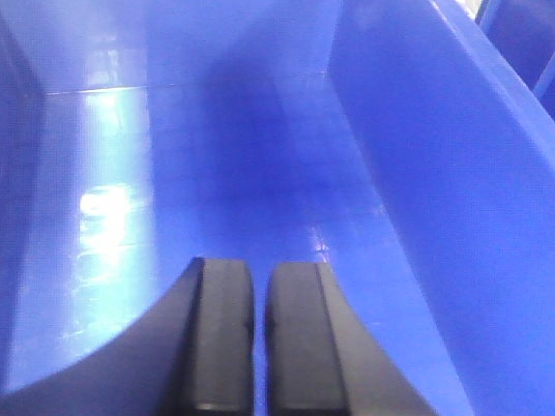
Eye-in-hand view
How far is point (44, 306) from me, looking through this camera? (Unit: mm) 356 mm
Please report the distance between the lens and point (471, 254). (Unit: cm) 32.4 cm
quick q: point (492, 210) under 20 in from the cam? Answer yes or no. yes
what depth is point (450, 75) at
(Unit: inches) 12.8 in
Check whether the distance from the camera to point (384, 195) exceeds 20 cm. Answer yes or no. yes
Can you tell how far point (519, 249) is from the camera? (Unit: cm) 28.3 cm
